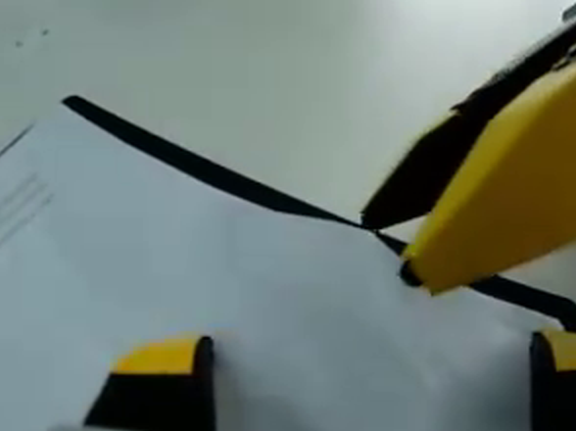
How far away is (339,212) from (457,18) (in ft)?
0.712

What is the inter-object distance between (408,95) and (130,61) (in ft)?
0.658

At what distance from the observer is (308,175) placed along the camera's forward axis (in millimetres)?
188

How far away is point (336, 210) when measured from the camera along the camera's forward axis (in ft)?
0.568

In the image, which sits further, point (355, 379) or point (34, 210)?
point (34, 210)

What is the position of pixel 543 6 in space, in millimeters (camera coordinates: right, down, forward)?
(234, -192, 294)

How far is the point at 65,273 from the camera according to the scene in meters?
0.157

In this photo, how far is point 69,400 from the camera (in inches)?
4.80

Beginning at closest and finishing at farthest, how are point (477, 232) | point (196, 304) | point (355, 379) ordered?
point (477, 232), point (355, 379), point (196, 304)

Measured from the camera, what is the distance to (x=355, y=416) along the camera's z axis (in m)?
0.111

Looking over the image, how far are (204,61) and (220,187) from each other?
0.392 feet

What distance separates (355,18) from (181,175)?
19.3cm

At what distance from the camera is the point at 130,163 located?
0.197 metres

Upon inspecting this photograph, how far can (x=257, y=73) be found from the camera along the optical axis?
0.246 metres

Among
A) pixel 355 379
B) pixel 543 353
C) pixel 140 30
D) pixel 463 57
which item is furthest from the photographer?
pixel 140 30

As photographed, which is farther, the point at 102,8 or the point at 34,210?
the point at 102,8

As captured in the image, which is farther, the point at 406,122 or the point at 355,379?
the point at 406,122

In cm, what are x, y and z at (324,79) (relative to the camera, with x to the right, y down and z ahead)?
(2.0, -8.1, 23.6)

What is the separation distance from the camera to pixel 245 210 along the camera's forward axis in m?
0.168

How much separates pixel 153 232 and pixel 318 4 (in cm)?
24.2

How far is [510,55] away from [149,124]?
24.1 cm

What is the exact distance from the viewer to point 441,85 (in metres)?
0.223

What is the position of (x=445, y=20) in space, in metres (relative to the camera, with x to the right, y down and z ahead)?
(0.119, -0.151, 0.277)
